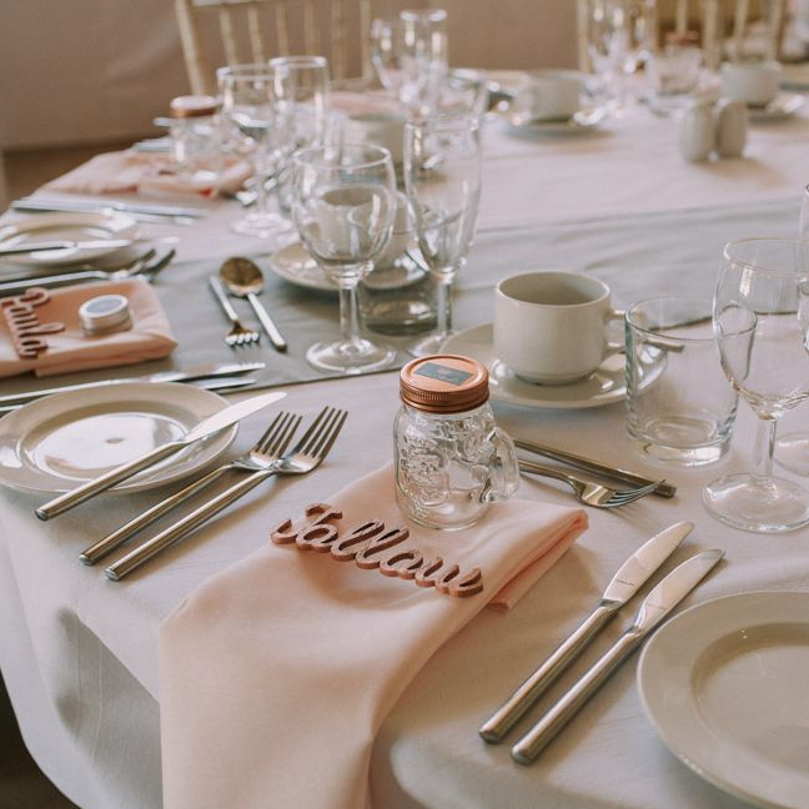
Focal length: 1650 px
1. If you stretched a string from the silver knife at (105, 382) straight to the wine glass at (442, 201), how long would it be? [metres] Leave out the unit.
0.266
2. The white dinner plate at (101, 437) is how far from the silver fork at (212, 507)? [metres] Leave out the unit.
0.124
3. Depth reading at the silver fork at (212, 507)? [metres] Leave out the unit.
0.976
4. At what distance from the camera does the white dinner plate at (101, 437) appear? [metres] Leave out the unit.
1.063
